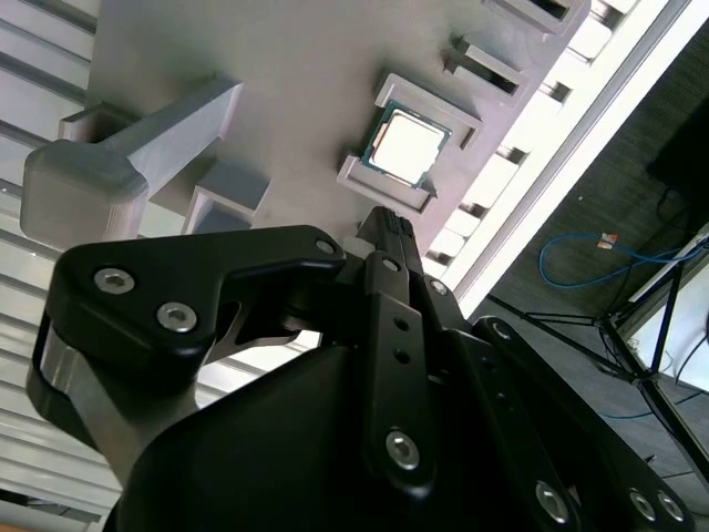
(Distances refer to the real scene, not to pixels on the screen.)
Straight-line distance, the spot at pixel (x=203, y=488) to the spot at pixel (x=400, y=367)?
roughly 0.039 m
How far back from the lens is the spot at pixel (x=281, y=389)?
roughly 0.074 m
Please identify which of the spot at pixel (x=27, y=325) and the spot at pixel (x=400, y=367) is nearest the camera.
the spot at pixel (x=400, y=367)
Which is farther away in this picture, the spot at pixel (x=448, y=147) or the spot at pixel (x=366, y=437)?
the spot at pixel (x=448, y=147)
